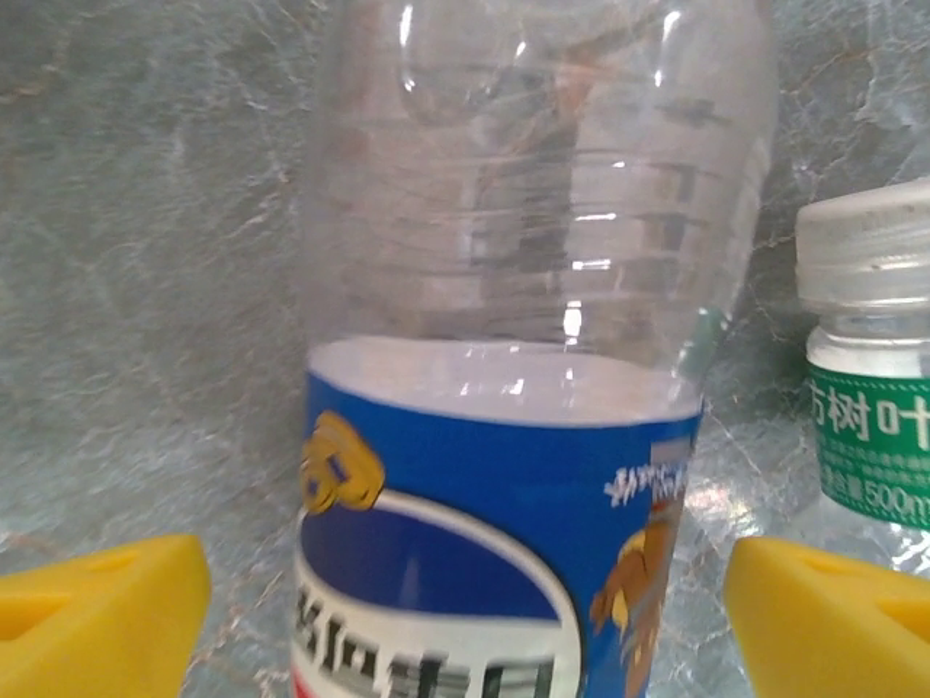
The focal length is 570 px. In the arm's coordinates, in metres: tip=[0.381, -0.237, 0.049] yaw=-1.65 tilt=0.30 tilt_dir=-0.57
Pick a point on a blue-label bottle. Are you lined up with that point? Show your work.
Blue-label bottle: pixel (509, 482)
Spot straight below the gripper: (465, 562)
Gap right in the image ≈ 0.003 m
Gap up in the image ≈ 0.023 m
Image right, in the arm's axes = (cos(yaw), sin(yaw)) = (cos(-1.65), sin(-1.65)) = (-0.079, -0.997)
Image up, in the arm's axes = (-sin(yaw), cos(yaw)) = (0.997, -0.079)
Move = gap right × image right + gap up × image up = 0.003 × (-0.079, -0.997) + 0.023 × (0.997, -0.079) = (0.023, -0.005) m
Target = tip + move = (0.381, -0.237) + (0.023, -0.005) = (0.404, -0.242) m
Distance to move = √(0.023² + (-0.005)²) = 0.024 m
Lined up (within 0.02 m)? 0.024 ≥ 0.02, so no
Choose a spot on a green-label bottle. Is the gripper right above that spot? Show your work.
Green-label bottle: pixel (872, 365)
Spot straight below the gripper: (465, 562)
Gap right in the image ≈ 0.071 m
Gap up in the image ≈ 0.030 m
Image right, in the arm's axes = (cos(yaw), sin(yaw)) = (cos(-1.65), sin(-1.65)) = (-0.079, -0.997)
Image up, in the arm's axes = (-sin(yaw), cos(yaw)) = (0.997, -0.079)
Move = gap right × image right + gap up × image up = 0.071 × (-0.079, -0.997) + 0.030 × (0.997, -0.079) = (0.024, -0.073) m
Target = tip + move = (0.381, -0.237) + (0.024, -0.073) = (0.405, -0.310) m
Distance to move = √(0.024² + (-0.073)²) = 0.077 m
Lined up (within 0.02 m)? 0.077 ≥ 0.02, so no
